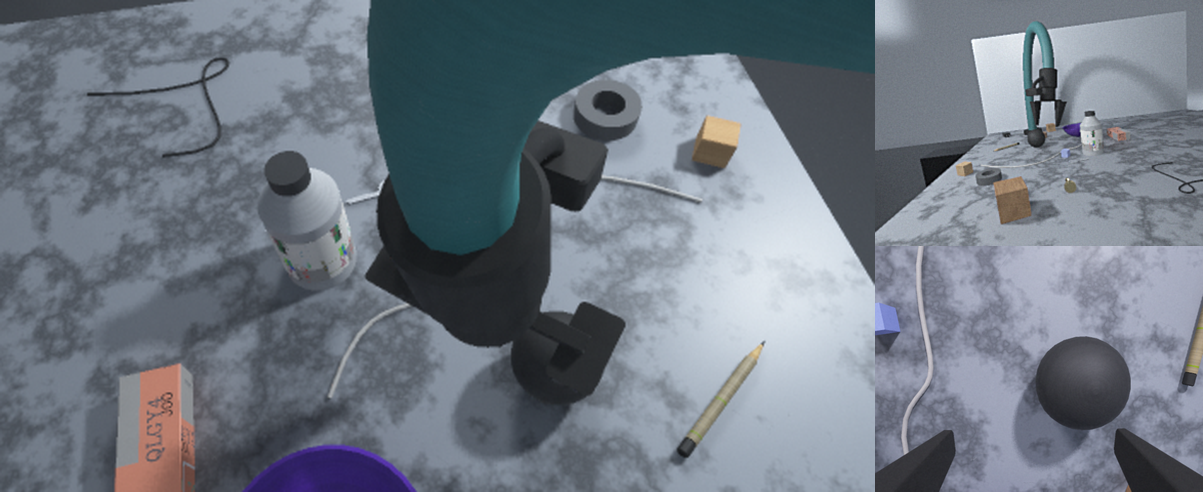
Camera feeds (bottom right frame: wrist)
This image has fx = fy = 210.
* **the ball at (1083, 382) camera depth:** 0.122 m
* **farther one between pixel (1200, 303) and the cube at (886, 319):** Pixel (1200, 303)
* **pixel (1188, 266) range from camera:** 0.186 m
